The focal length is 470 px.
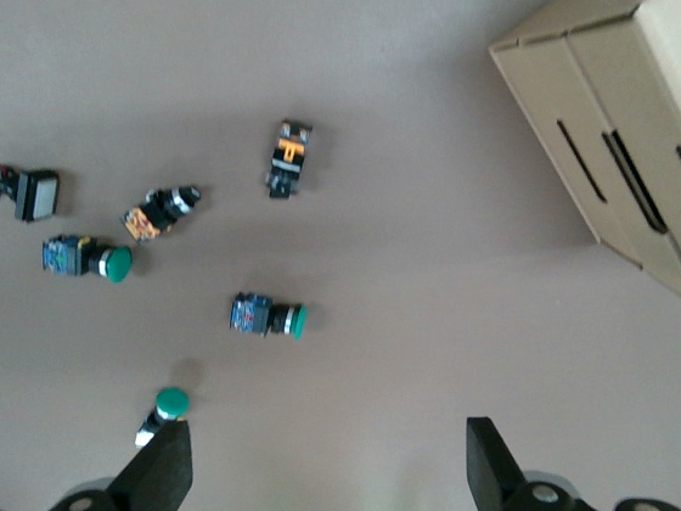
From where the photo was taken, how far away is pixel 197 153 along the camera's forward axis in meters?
0.481

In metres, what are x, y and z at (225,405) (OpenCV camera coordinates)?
(-0.142, 0.186, 0.590)

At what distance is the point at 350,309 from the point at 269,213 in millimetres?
142

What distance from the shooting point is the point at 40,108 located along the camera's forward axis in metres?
0.469

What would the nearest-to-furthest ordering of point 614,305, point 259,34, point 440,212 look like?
point 259,34 < point 440,212 < point 614,305

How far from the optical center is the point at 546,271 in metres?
0.517

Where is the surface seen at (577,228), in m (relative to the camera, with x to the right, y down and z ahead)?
(0.257, -0.030, 0.499)

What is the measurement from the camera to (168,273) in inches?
20.78

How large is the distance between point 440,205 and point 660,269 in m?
0.209

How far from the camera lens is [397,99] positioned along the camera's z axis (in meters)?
0.458

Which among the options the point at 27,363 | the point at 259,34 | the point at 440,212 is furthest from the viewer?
the point at 27,363

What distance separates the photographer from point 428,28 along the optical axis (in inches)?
17.10

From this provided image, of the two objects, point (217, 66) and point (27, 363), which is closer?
point (217, 66)

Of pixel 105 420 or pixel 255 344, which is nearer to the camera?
pixel 255 344

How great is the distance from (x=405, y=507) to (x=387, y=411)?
16.6 cm

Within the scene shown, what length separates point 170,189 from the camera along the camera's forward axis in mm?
488

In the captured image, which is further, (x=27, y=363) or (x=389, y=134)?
(x=27, y=363)

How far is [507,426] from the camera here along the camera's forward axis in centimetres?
59.3

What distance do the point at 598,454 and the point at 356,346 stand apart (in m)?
0.364

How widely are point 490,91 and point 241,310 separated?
34.1 centimetres

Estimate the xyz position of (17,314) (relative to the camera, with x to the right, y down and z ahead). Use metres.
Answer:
(-0.369, 0.067, 0.549)

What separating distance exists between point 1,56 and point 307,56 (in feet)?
0.943

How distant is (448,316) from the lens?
21.25 inches
